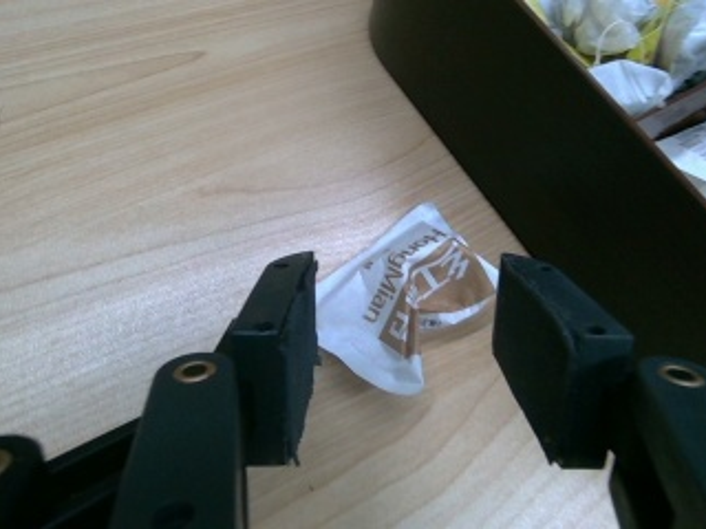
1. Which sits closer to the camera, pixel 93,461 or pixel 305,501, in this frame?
pixel 93,461
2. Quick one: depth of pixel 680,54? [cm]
15.8 centimetres
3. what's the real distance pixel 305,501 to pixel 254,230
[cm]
8.2 centimetres
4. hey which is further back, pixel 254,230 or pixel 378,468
pixel 254,230
